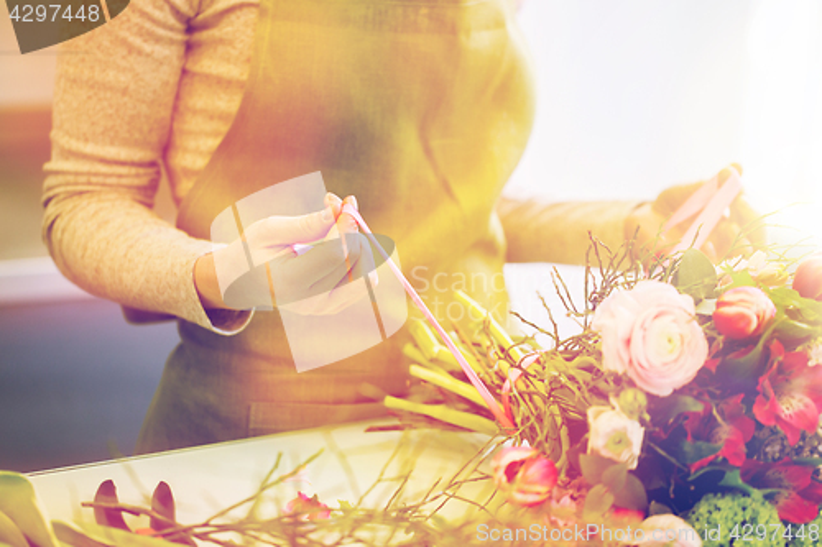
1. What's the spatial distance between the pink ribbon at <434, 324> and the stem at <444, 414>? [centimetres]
14.0 centimetres.
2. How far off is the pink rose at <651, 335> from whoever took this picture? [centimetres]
41.5 centimetres.
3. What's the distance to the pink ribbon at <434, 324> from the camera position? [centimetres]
53.7 centimetres.
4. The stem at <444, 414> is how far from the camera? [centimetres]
63.3 centimetres.
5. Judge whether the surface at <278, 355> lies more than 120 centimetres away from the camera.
Nope.
